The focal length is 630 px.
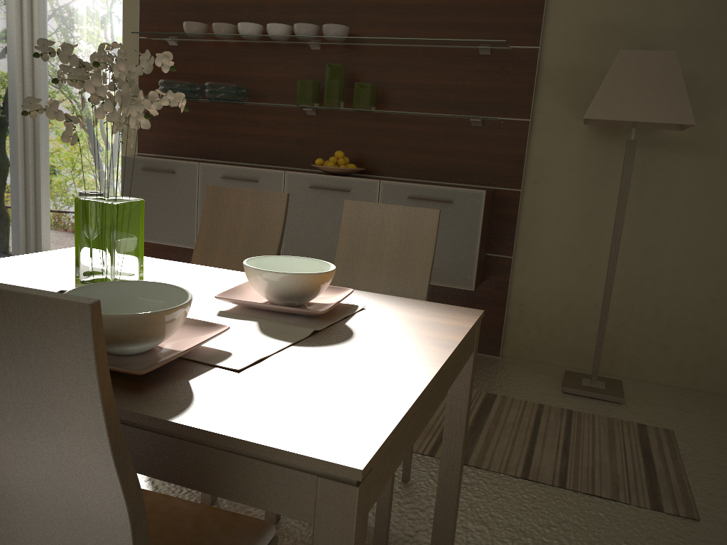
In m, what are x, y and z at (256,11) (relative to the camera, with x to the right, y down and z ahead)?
(-0.70, -1.71, 4.13)

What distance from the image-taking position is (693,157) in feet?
11.3

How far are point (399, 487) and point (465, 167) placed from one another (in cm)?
214

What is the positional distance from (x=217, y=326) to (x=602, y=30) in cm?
311

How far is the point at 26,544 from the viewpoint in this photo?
2.82 ft

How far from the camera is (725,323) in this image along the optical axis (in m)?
3.51

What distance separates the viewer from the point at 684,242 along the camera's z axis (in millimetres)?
3516

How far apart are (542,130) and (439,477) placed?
2.50 m

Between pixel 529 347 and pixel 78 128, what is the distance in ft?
12.4

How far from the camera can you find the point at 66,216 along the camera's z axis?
5.13 meters

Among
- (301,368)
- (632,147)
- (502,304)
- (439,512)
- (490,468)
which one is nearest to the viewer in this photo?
(301,368)

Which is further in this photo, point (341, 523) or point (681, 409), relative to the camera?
point (681, 409)

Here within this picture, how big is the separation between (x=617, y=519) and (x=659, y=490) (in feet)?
1.09

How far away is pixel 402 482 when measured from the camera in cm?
234

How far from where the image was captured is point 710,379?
11.7 ft

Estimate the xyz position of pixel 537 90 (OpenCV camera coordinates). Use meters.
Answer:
(1.01, -1.06, 3.65)

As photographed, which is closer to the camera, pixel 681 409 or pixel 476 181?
pixel 681 409

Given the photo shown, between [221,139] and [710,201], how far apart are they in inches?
121

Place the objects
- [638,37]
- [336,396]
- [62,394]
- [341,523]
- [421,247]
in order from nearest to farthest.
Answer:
1. [62,394]
2. [341,523]
3. [336,396]
4. [421,247]
5. [638,37]

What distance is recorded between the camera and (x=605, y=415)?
3.14m

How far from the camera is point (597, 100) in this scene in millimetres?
3074

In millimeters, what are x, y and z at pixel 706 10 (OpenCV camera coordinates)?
(1803, -1377, 3314)
